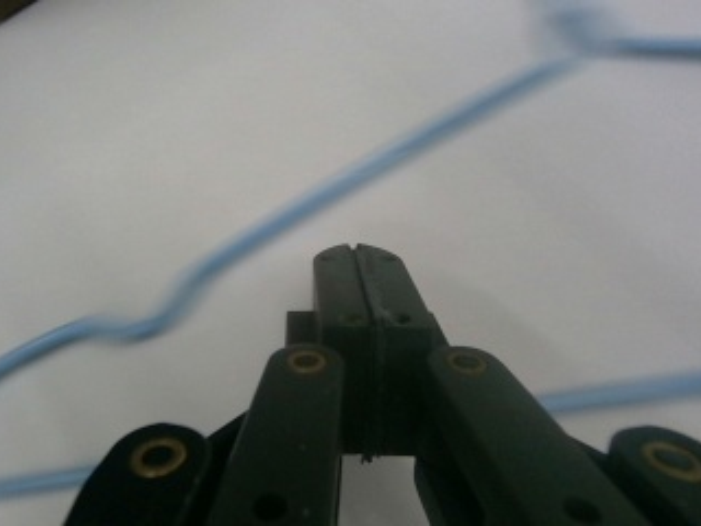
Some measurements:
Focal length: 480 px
Can you tell if the spot at x=452, y=128 is closer to the camera than the spot at x=649, y=474?

no

Find the distance between the spot at x=5, y=329 and the camera. A rough figure will do.

132 millimeters

how much farther is the spot at x=305, y=145 compared to the spot at x=607, y=402
A rough figure will do.

31 millimeters

What's the z-distance of the spot at x=191, y=305 from the camera? A rough figure will do.

131 millimeters

